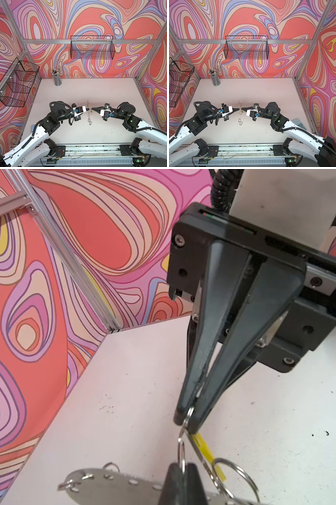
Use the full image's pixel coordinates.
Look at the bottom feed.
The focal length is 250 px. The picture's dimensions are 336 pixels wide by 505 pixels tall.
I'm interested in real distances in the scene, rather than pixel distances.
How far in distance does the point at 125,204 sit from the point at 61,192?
19.5 cm

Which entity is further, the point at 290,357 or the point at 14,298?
the point at 14,298

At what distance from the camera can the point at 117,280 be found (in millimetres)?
866

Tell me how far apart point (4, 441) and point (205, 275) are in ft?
2.274

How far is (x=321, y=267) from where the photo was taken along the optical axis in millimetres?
129

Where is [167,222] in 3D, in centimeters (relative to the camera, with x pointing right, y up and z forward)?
(-0.1, 29.4, 69.7)

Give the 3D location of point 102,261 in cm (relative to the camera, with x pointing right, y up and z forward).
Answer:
(-21.1, 23.0, 83.9)

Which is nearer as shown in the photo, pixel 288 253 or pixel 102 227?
pixel 288 253

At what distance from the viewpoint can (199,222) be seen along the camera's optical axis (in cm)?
13.2

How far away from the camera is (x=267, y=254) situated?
12.1cm

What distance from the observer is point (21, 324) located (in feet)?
2.314

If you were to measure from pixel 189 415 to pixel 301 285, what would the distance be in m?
0.076

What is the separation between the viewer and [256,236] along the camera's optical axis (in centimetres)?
12.7

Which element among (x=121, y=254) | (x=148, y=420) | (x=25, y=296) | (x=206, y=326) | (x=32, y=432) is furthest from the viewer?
(x=121, y=254)

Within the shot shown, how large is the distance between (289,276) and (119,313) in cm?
87.8

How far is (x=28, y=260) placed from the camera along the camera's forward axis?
75.0cm

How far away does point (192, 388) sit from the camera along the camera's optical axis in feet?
0.332

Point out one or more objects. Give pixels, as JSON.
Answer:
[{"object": "wire ring", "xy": [182, 446]}]
